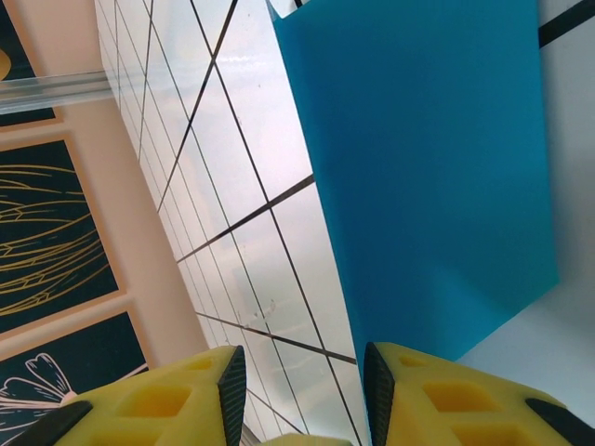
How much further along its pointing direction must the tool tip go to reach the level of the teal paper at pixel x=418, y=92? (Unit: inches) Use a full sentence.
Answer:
Measured along the approach axis, the fingertips are short of the teal paper at pixel x=418, y=92 by 0.9 in.
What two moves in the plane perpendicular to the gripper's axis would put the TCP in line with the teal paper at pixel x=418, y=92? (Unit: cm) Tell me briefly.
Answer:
Move 2.6 cm right and 6.2 cm up.
